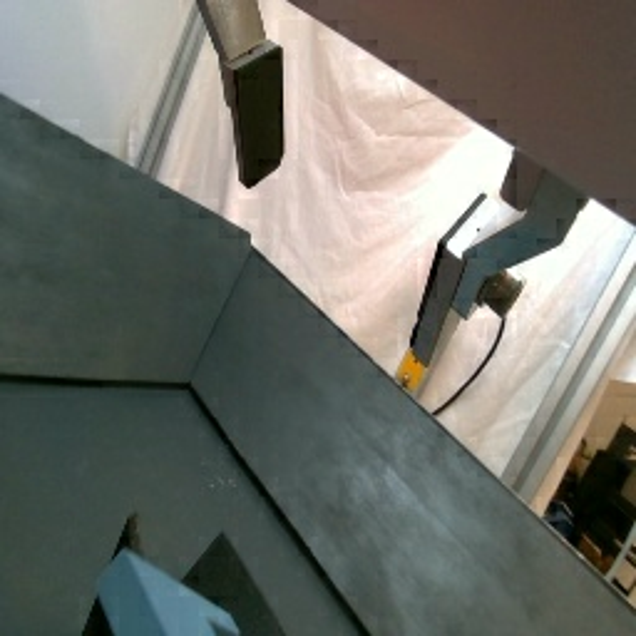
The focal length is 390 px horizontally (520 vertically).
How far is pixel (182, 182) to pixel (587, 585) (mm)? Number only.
902
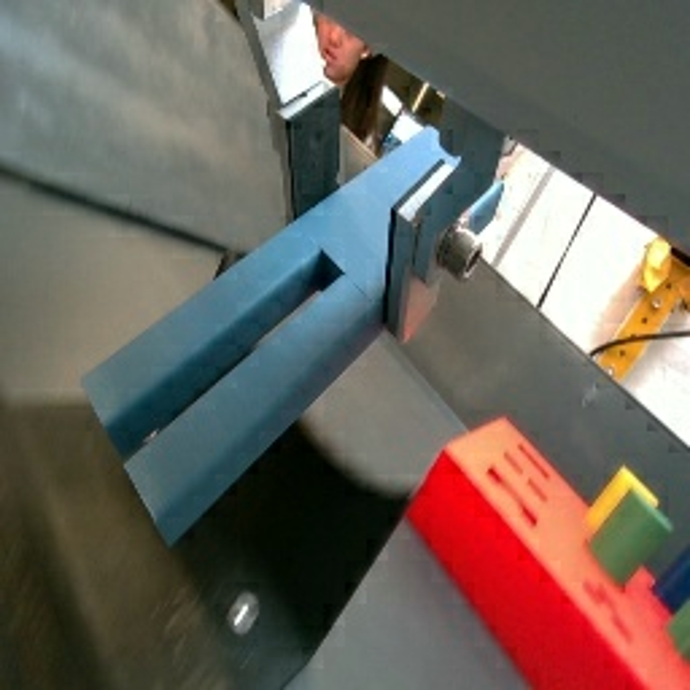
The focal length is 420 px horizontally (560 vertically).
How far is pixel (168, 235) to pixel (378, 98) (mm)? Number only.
1028
